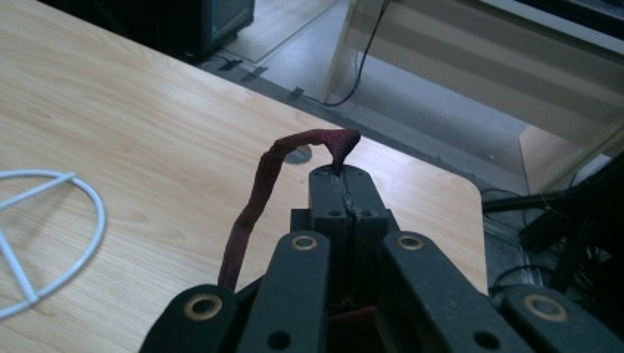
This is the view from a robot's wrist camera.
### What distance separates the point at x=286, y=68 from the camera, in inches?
73.3

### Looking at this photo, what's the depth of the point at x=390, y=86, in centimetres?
198.4

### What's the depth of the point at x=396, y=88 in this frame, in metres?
1.970

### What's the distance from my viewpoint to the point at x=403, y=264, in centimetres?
6.7

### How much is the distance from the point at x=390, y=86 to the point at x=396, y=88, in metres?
0.042

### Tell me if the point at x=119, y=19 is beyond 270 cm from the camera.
No.

